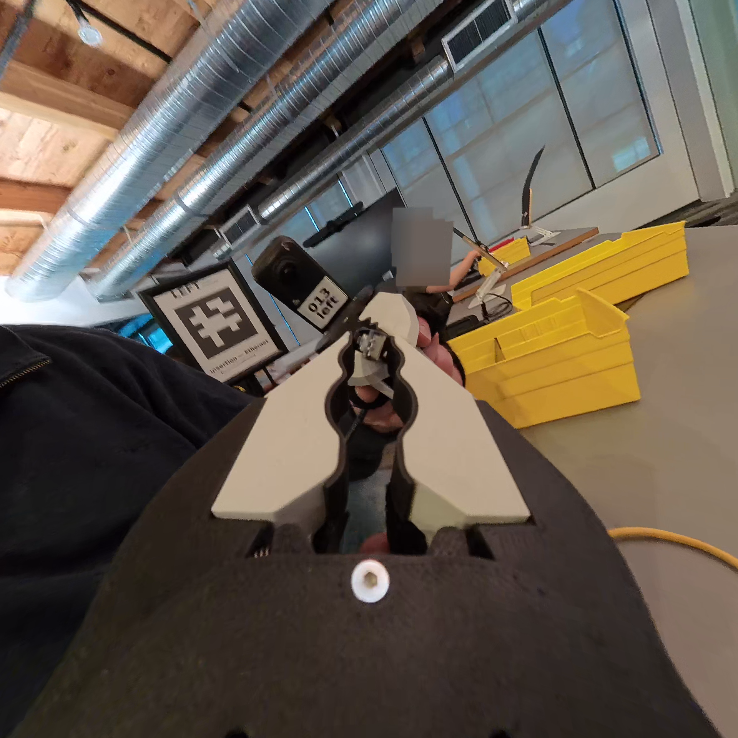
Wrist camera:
Give me the depth of the surface at 241,516. (in metres) ~0.06 m
What is the depth value of the surface at 678,73 in metres? ~3.42 m
Looking at this photo, would you say the surface at 630,381 is nearer to the camera than the surface at 199,65? Write 1 for yes and 0 for no. 1
checking depth order, the surface at 213,518 or the surface at 84,188 nearer the camera? the surface at 213,518
Can you tell how far the surface at 253,73 is from the camera in metres? ~2.35 m
How much is the distance from the surface at 678,73 to the surface at 199,65 in metres? ~4.90 m
